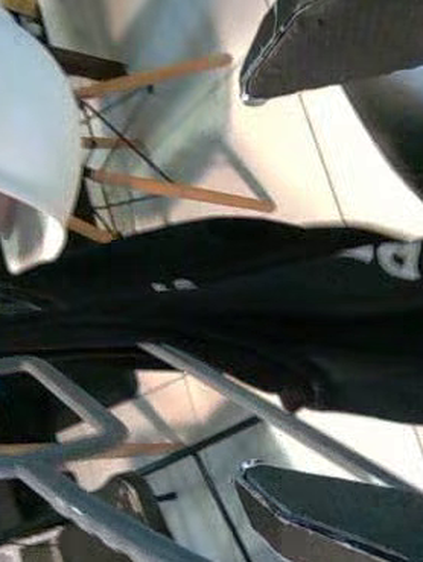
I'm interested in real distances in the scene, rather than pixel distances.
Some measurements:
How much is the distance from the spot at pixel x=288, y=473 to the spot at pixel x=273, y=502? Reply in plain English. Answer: I'd say 1.6 centimetres.
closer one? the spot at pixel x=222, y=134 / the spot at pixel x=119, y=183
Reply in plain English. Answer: The spot at pixel x=119, y=183 is closer to the camera.
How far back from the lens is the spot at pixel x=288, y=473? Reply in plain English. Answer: That's 10.3 centimetres.
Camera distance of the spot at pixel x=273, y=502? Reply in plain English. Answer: 8.8 centimetres from the camera.
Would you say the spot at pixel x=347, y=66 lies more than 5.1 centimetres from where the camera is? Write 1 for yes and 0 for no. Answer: 1
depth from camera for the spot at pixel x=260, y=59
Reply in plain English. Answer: It's 10.0 centimetres away.
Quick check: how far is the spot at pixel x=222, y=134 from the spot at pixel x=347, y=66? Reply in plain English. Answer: They're about 129.8 centimetres apart.
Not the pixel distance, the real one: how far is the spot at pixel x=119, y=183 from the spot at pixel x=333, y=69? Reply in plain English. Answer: Estimated: 104.6 centimetres.
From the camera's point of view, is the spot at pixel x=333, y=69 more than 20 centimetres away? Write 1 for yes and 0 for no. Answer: 0
